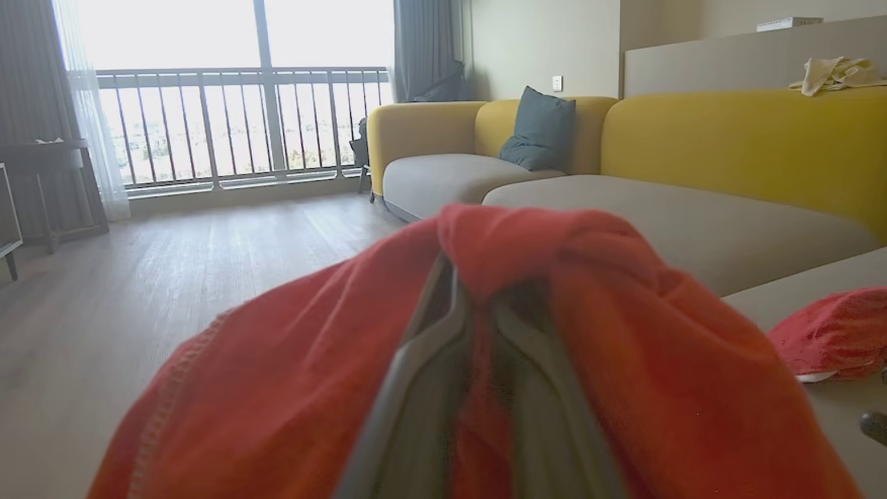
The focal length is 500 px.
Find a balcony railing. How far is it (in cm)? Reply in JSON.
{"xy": [212, 126], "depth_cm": 333.3}
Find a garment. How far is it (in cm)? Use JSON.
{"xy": [837, 73], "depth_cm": 136.3}
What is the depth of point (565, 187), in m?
1.675
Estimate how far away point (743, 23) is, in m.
2.094
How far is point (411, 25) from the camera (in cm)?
371.0
